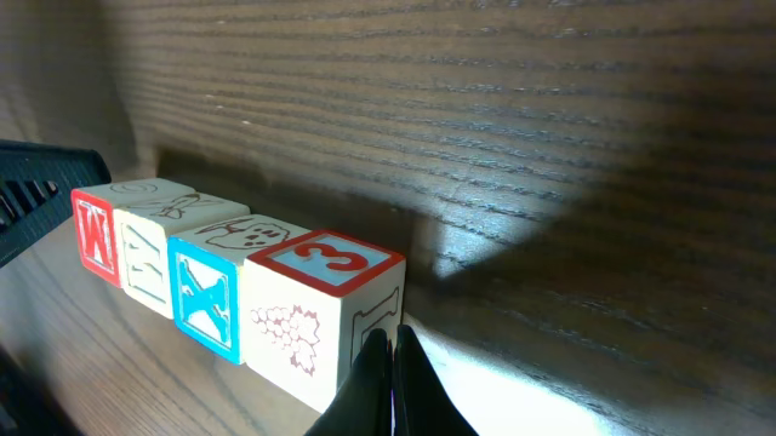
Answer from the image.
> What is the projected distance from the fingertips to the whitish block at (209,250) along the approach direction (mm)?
15mm
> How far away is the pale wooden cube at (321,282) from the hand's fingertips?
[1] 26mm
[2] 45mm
[1]
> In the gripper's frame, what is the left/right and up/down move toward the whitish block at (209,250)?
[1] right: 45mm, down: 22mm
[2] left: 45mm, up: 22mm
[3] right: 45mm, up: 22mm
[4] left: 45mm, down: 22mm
[2]
